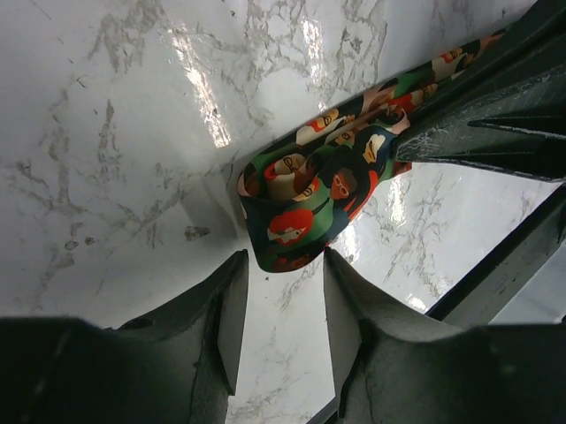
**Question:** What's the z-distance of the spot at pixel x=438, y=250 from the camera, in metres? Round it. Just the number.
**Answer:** 0.28

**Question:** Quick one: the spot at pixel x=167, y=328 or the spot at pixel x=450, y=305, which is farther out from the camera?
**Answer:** spot at pixel x=450, y=305

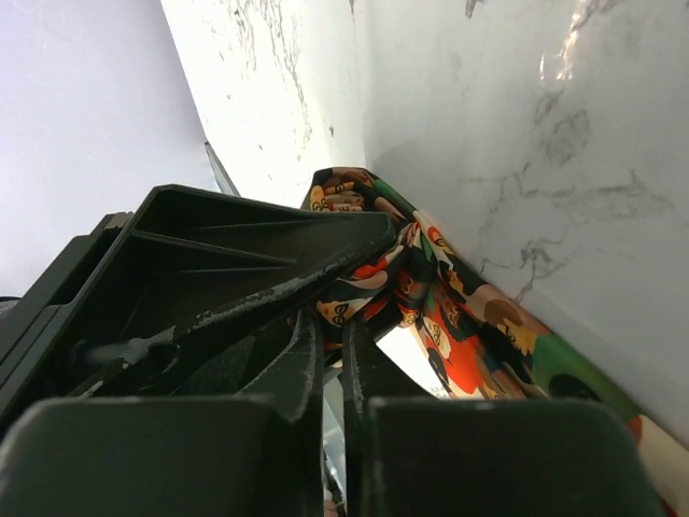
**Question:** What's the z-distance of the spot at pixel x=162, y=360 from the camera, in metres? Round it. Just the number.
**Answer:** 0.10

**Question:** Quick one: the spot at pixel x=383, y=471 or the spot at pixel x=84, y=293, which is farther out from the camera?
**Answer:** spot at pixel x=84, y=293

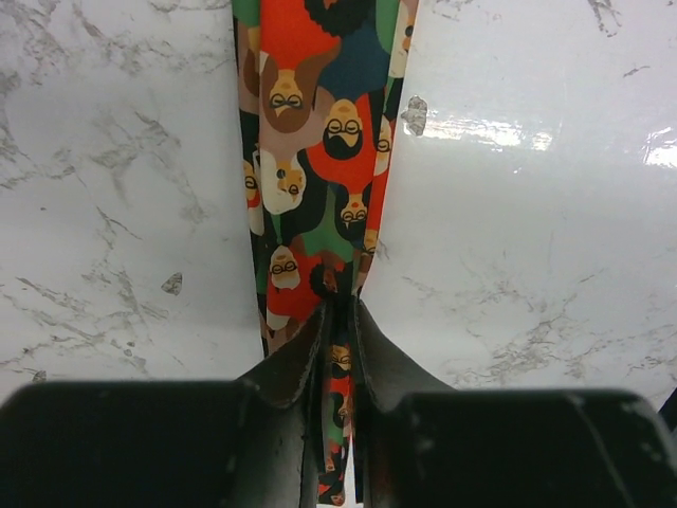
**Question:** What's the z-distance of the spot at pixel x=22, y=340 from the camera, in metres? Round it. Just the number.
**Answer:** 0.17

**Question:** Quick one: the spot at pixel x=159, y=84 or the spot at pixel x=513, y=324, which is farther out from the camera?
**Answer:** spot at pixel x=513, y=324

